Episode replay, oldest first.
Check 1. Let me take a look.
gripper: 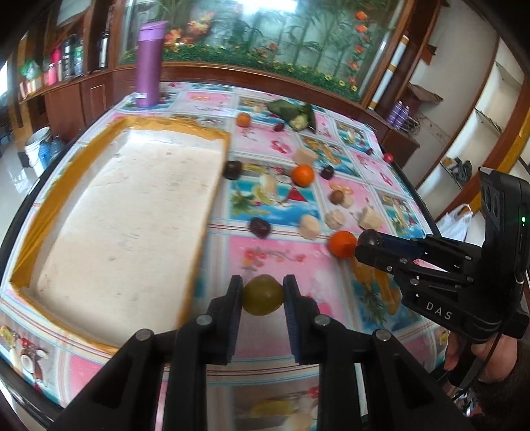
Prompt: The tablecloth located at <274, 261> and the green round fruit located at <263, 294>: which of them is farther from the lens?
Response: Of the two, the tablecloth located at <274, 261> and the green round fruit located at <263, 294>, the farther is the tablecloth.

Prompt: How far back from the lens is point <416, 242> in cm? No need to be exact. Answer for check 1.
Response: Point <416, 242> is at a depth of 15 centimetres.

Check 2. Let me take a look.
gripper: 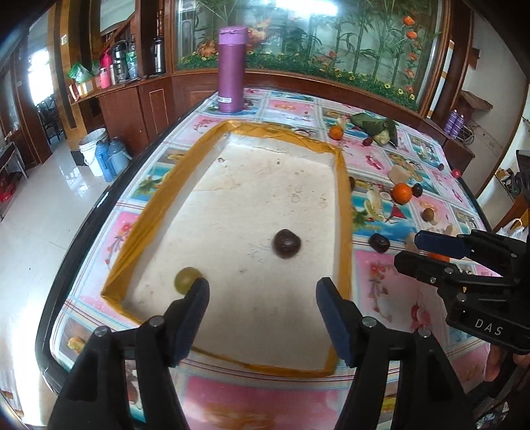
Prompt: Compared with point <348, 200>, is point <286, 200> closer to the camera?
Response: No.

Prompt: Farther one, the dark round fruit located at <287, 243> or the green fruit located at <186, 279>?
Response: Checking the dark round fruit located at <287, 243> against the green fruit located at <186, 279>, the farther from the camera turns out to be the dark round fruit.

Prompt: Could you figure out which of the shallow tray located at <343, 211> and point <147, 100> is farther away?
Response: Between the shallow tray located at <343, 211> and point <147, 100>, the one lying at greater depth is point <147, 100>.

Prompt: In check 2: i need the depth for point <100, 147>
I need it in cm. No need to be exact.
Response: In camera coordinates, point <100, 147> has a depth of 109 centimetres.

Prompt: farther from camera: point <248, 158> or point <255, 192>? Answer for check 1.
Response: Comparing how far point <248, 158> and point <255, 192> are from the camera, the farther is point <248, 158>.

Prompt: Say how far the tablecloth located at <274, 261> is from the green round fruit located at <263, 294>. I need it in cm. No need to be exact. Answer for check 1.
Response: The actual distance between the tablecloth located at <274, 261> and the green round fruit located at <263, 294> is close to 10 centimetres.

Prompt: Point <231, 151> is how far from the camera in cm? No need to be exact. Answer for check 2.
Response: The distance between the camera and point <231, 151> comes out to 30 centimetres.

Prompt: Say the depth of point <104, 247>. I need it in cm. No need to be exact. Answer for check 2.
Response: The distance between the camera and point <104, 247> comes out to 18 centimetres.

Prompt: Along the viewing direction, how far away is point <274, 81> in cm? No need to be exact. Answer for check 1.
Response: From the look of it, point <274, 81> is 102 centimetres from the camera.

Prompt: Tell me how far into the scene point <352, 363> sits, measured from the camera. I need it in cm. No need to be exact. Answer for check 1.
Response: The distance from the camera to point <352, 363> is 5 centimetres.

